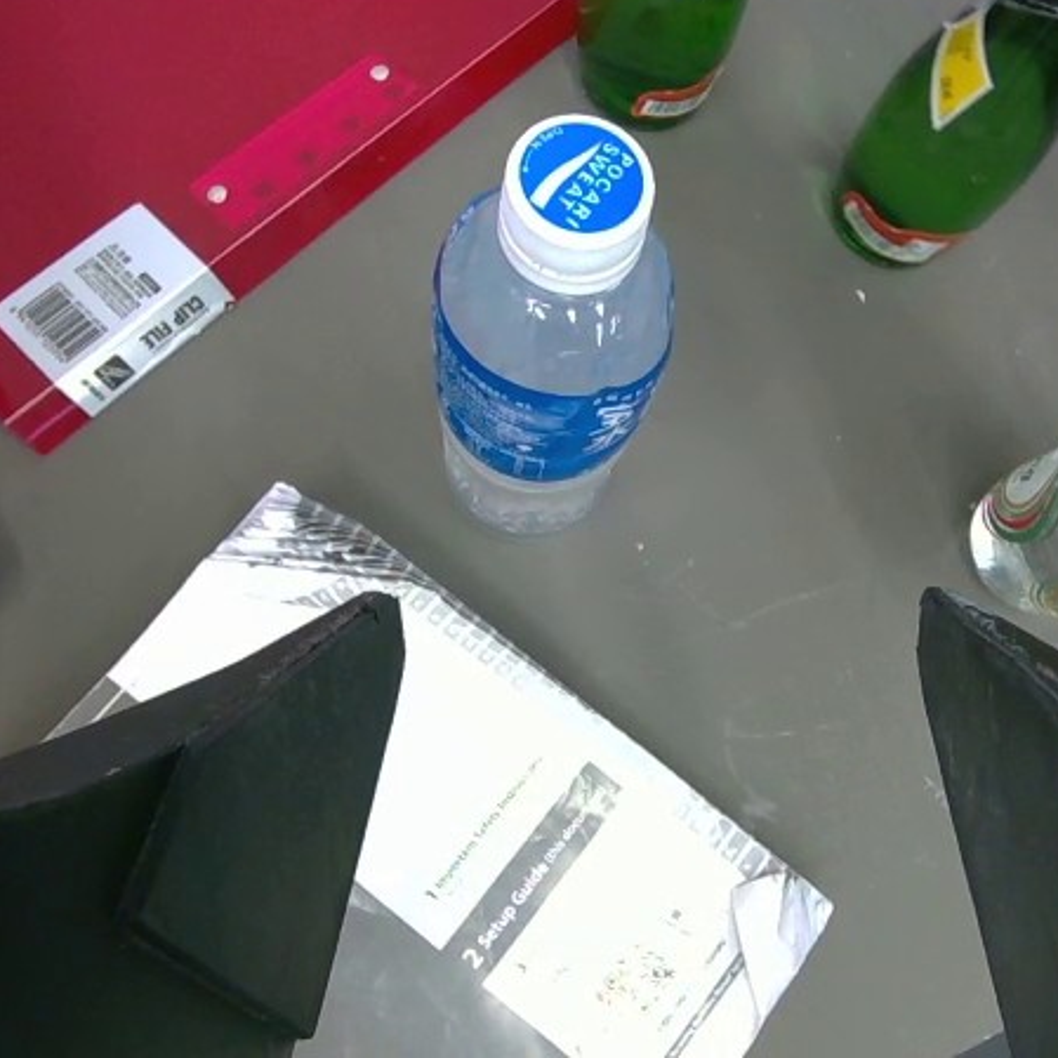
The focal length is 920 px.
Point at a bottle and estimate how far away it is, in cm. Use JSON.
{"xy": [552, 274], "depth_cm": 18.6}
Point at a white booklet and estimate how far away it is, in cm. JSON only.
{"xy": [536, 844], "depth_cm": 32.9}
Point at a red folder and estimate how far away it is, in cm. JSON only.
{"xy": [133, 116], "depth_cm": 37.3}
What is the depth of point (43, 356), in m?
0.34
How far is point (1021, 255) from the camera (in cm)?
43.7
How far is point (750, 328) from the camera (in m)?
0.41
